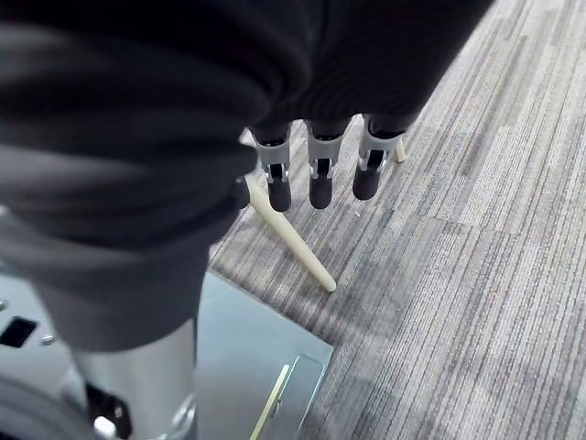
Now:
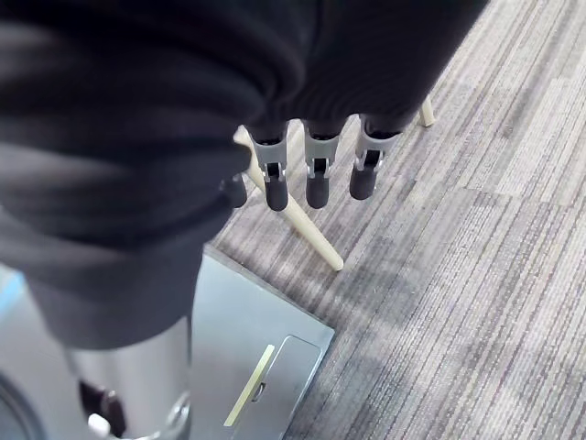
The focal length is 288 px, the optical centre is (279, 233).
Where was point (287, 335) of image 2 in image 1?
[298, 355]
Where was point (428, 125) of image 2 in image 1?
[400, 161]
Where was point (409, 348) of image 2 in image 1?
[398, 359]
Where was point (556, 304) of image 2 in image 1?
[512, 316]
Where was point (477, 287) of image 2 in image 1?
[450, 303]
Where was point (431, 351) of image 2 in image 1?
[417, 360]
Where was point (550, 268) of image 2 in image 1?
[506, 286]
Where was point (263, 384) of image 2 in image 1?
[279, 401]
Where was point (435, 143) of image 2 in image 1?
[407, 177]
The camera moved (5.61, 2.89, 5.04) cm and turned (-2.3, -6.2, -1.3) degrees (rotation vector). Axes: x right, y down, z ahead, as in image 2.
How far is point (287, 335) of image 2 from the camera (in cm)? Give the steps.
Match in image 1: (298, 355)
Lens distortion: small
With the camera's turn undone = (298, 355) rotated by (2.3, 6.2, 1.3) degrees = (326, 344)
Parallax in x = 326 - 287 = 39 px
Pixels from centre = 326 - 279 = 47 px
Depth = (focal length * move right - pixels from centre * move ahead) / parallax = (288 * 5.61 - 47 * 5.04) / 39 = (1615.68 - 236.88) / 39 = 1378.8 / 39 = 35.4 cm
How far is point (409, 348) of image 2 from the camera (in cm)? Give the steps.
Match in image 1: (398, 359)
Lens distortion: small
With the camera's turn undone = (398, 359) rotated by (2.3, 6.2, 1.3) degrees = (431, 355)
Parallax in x = 431 - 409 = 22 px
Pixels from centre = 431 - 279 = 152 px
Depth = (focal length * move right - pixels from centre * move ahead) / parallax = (288 * 5.61 - 152 * 5.04) / 22 = (1615.68 - 766.08) / 22 = 849.6 / 22 = 38.6 cm
